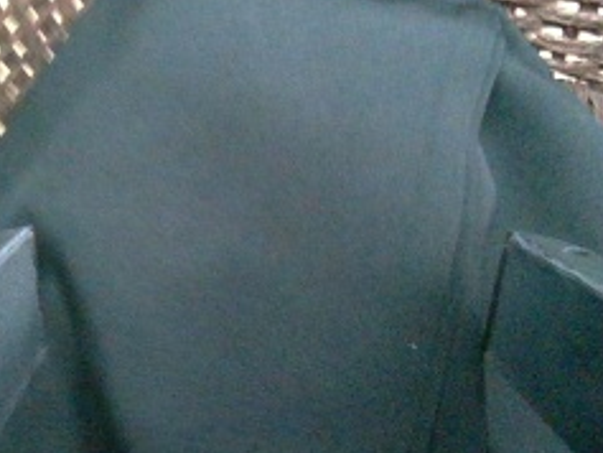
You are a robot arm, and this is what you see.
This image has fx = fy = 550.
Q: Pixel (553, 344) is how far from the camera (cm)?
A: ~8.8 centimetres
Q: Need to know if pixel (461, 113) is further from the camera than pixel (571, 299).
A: yep
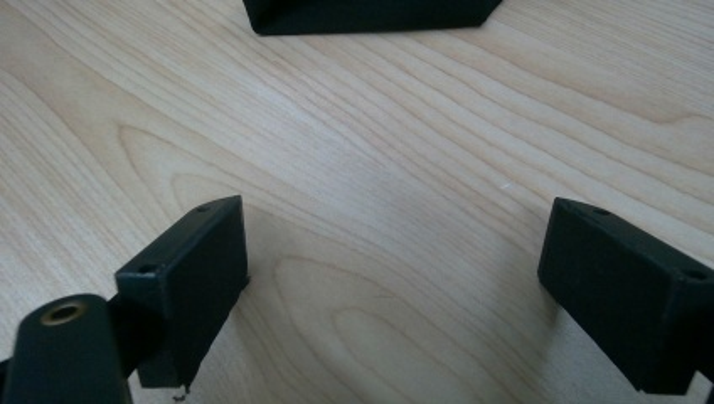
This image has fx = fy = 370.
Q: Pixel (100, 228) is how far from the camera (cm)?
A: ~11.2 centimetres
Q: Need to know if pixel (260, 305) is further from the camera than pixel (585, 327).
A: yep
